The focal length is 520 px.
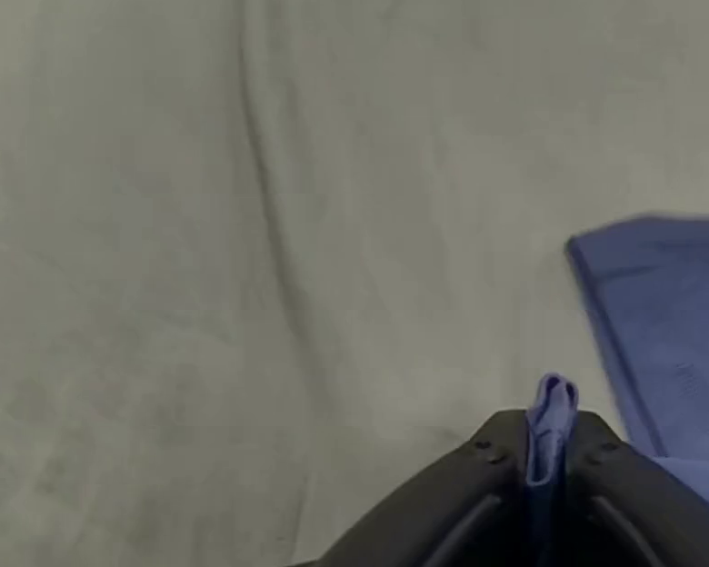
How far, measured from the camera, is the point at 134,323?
185 millimetres

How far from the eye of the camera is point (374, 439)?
0.156 meters

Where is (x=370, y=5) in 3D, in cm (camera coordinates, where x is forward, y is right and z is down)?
(21.8, 0.0, -12.6)

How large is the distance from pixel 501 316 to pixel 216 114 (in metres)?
0.142

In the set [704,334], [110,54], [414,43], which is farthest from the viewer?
[110,54]

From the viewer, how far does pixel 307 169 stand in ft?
0.629

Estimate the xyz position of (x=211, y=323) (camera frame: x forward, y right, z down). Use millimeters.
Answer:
(179, -50, 15)

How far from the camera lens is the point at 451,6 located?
210 mm

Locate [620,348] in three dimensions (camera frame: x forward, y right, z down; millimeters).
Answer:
(148, 82, 23)

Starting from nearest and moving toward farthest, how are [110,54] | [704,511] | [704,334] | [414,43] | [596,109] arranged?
[704,511] < [704,334] < [596,109] < [414,43] < [110,54]

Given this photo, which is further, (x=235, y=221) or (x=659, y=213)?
(x=235, y=221)

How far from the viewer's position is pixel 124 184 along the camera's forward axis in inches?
8.18

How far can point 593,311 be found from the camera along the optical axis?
0.504 ft

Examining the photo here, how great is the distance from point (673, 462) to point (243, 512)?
13.2 cm

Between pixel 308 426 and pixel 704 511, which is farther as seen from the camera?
pixel 308 426

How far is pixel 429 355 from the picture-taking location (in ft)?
0.527

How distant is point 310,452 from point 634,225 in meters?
0.132

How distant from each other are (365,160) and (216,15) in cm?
12.3

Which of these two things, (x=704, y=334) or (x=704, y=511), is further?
(x=704, y=334)

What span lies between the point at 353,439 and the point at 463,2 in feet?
0.619

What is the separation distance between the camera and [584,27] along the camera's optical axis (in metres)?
0.193

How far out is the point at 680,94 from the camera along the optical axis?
173mm

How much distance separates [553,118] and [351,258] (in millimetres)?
93
